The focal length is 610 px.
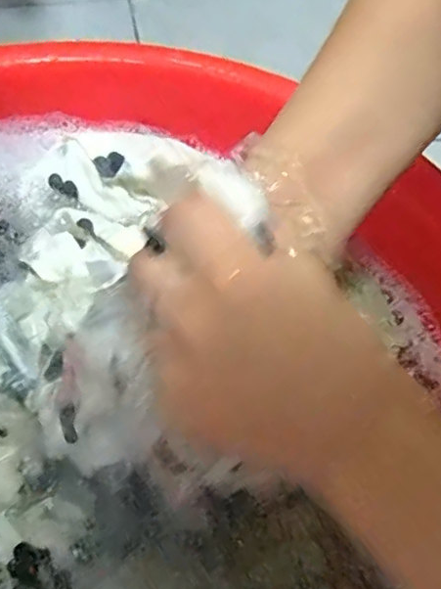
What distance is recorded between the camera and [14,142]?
1.429 ft

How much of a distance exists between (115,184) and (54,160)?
52 millimetres

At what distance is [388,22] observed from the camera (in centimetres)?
28.7

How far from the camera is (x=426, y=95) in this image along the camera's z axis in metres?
0.287

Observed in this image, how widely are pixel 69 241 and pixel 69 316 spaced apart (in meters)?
0.084

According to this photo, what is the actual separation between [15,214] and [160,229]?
199 millimetres

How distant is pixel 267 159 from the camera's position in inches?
11.37

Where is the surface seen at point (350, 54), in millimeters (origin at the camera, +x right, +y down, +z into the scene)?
(61, -114, 294)

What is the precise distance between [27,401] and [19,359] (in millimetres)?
25

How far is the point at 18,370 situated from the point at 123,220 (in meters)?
0.128

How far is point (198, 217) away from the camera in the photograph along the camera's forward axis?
0.781ft

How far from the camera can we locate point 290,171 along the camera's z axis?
0.938 ft

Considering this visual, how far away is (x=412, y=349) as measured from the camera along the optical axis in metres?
0.376

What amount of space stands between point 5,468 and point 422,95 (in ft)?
0.879

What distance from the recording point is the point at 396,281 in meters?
0.399

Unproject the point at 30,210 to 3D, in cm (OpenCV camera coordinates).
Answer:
(-13.0, -5.7, 40.8)

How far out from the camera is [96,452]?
29.2cm

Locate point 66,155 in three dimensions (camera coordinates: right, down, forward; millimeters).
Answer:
(-110, -99, 425)
